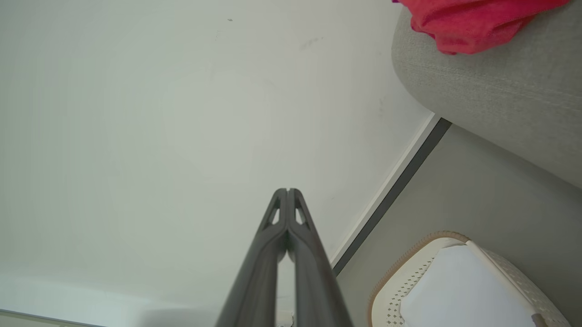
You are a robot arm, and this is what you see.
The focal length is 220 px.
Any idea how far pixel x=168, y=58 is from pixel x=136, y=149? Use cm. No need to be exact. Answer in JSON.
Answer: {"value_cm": 24}
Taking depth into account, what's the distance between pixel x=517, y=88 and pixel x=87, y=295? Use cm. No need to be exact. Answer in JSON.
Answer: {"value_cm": 130}
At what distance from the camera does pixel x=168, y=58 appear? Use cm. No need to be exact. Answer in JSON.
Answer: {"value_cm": 45}
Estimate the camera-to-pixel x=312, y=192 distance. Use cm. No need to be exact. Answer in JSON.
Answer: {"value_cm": 66}
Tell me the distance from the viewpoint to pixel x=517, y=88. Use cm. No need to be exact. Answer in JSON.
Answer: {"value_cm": 17}
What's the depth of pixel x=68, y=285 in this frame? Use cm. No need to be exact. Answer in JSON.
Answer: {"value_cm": 80}
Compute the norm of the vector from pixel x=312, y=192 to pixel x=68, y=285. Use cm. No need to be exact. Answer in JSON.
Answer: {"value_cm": 99}
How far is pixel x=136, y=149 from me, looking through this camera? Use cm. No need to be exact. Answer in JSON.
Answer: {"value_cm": 55}
